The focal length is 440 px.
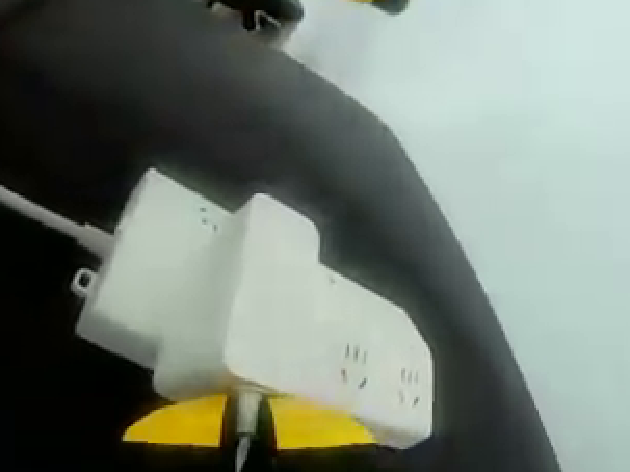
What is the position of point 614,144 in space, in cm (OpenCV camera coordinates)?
(39.9, -10.6, 47.0)

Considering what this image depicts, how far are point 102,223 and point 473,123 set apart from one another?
2.054ft

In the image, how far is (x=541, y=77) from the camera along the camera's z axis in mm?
586

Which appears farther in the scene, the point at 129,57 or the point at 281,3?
the point at 281,3

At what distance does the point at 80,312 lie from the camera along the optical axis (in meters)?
0.162

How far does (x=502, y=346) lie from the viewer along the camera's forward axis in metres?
0.481

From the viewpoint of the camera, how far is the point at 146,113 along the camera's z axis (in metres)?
0.286

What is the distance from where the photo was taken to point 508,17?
663 millimetres

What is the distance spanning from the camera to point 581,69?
20.91 inches

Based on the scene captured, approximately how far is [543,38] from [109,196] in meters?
0.688

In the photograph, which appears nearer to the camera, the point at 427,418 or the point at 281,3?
the point at 427,418

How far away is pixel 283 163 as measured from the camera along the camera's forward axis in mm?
387

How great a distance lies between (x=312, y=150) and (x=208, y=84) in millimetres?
128

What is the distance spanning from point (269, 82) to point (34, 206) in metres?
0.393

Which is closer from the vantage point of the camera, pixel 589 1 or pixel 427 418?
pixel 427 418

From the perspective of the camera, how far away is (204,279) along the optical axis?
0.488ft

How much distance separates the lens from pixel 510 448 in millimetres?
341

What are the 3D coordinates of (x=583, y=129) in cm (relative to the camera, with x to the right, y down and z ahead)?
(37.7, -13.4, 51.4)

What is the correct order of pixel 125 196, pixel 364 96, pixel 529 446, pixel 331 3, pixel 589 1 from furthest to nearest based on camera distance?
pixel 331 3 → pixel 364 96 → pixel 589 1 → pixel 529 446 → pixel 125 196

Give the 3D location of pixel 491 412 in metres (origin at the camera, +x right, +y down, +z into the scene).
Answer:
(0.165, 0.162, 0.356)

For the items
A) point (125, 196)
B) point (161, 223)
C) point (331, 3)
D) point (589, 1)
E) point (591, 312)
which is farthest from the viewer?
point (331, 3)

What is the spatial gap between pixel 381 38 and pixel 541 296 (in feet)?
2.305

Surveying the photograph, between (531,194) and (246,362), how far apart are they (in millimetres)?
553
